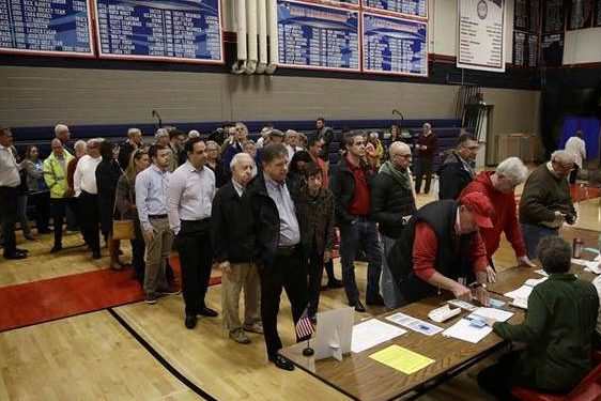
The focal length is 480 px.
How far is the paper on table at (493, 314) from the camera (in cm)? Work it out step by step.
Endpoints: (472, 311), (511, 316)
Real size ≈ 20.6 cm
Size in the image = √((511 − 472)² + (316 − 311)²) = 39 px
Distance = focal length × real size / size in the image = 480 × 20.6 / 39 = 253.5 cm
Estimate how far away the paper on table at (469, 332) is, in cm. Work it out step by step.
Endpoints: (441, 333), (492, 329)
Real size ≈ 24.0 cm
Size in the image = √((492 − 441)² + (333 − 329)²) = 51 px
Distance = focal length × real size / size in the image = 480 × 24.0 / 51 = 225.9 cm
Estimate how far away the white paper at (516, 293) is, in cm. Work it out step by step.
Endpoints: (508, 297), (532, 287)
Real size ≈ 14.7 cm
Size in the image = √((532 − 508)² + (297 − 287)²) = 26 px
Distance = focal length × real size / size in the image = 480 × 14.7 / 26 = 271.4 cm
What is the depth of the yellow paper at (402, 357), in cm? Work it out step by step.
Endpoints: (369, 356), (435, 361)
Real size ≈ 28.1 cm
Size in the image = √((435 − 369)² + (361 − 356)²) = 66 px
Distance = focal length × real size / size in the image = 480 × 28.1 / 66 = 204.4 cm
